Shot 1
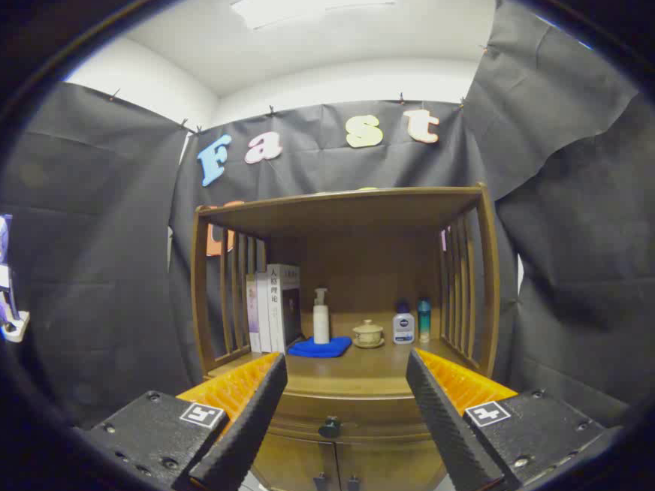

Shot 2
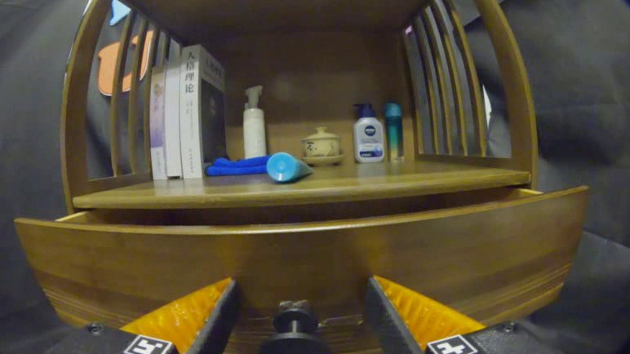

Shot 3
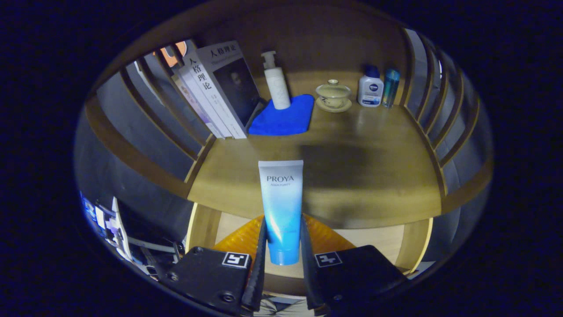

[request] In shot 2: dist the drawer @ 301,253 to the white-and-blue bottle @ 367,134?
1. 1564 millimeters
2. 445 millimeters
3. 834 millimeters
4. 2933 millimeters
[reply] 2.
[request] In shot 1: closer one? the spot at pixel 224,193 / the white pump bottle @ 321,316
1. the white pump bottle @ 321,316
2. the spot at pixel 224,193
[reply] 1.
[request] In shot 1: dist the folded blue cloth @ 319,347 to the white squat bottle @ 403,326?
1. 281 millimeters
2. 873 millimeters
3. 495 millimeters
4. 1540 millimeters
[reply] 1.
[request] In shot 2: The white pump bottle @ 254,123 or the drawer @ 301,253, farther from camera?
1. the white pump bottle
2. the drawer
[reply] 1.
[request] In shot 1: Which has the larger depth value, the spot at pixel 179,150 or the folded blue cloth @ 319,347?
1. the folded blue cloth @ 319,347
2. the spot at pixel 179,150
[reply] 2.
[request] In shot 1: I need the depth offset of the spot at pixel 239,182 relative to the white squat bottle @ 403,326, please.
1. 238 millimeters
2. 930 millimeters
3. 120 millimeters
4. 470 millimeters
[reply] 4.
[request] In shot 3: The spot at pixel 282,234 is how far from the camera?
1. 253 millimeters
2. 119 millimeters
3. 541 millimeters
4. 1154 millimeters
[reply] 2.
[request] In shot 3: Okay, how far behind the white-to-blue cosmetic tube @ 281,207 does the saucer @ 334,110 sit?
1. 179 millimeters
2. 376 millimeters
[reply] 1.
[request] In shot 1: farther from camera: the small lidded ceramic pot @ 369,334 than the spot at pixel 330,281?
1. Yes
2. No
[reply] 2.
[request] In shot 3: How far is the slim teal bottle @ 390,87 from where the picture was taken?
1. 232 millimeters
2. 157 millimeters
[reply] 1.
